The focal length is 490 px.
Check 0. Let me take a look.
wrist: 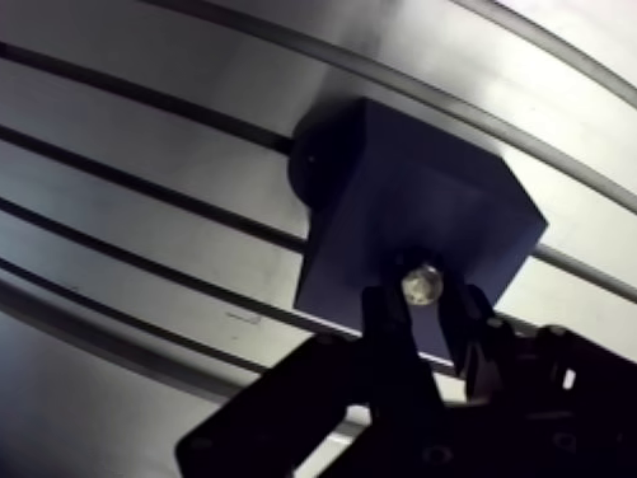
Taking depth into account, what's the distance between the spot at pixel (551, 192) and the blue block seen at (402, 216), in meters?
0.112 meters
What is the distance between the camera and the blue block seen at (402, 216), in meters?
0.168 meters
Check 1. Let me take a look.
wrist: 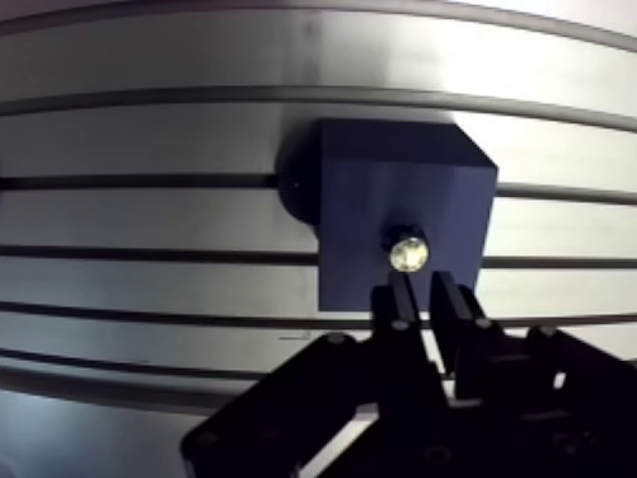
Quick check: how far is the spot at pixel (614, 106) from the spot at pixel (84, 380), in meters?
0.428 meters
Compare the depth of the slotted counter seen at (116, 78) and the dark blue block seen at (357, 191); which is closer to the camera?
the dark blue block
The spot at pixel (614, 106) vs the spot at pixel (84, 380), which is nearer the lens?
the spot at pixel (614, 106)
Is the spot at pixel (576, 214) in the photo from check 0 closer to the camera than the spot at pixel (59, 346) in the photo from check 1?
yes
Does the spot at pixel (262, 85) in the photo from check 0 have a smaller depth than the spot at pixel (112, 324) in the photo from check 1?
yes
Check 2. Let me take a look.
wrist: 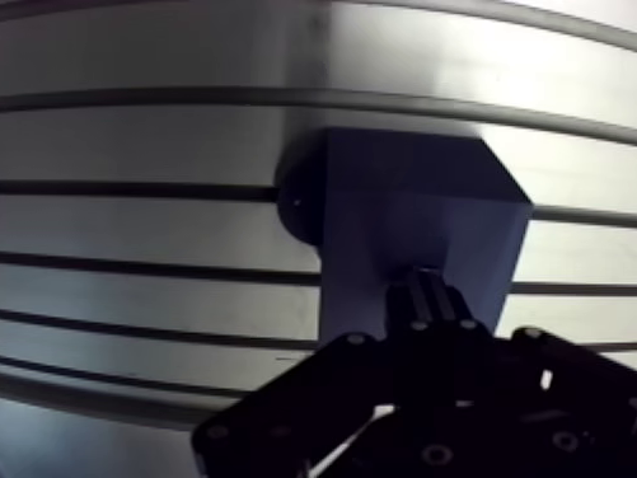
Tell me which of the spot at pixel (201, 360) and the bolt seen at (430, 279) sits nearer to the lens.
the bolt seen at (430, 279)
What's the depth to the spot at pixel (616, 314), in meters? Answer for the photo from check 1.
0.328 meters
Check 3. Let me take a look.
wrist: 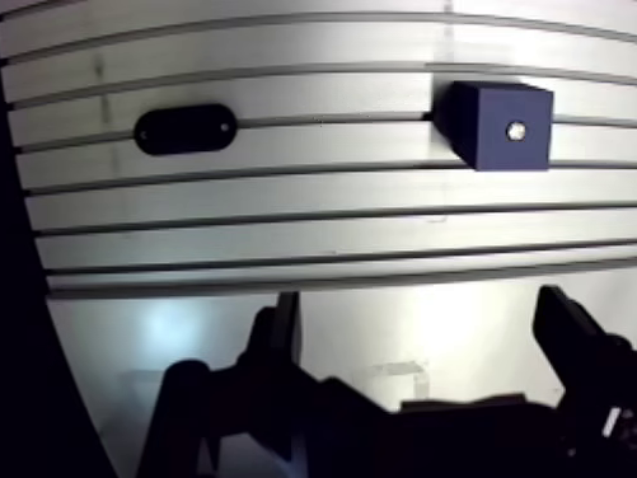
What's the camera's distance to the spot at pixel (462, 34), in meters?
0.429 meters
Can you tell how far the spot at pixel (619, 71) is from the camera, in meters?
0.440 meters
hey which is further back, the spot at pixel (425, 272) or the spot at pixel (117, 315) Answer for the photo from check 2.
the spot at pixel (117, 315)
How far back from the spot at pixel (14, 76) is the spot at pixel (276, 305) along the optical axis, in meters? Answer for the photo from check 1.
0.075 meters
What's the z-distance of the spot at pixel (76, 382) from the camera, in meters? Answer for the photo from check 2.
0.325 meters
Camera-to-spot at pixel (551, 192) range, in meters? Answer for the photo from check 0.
0.232 meters
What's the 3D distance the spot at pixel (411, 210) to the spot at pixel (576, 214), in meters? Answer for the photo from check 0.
0.127 meters
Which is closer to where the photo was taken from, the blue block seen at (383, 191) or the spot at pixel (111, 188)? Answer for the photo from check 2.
the blue block seen at (383, 191)
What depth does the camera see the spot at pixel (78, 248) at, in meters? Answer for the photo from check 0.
0.276 meters
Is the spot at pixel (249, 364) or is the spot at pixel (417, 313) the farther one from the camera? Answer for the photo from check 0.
the spot at pixel (249, 364)
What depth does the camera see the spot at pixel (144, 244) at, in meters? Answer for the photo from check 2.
0.258 meters
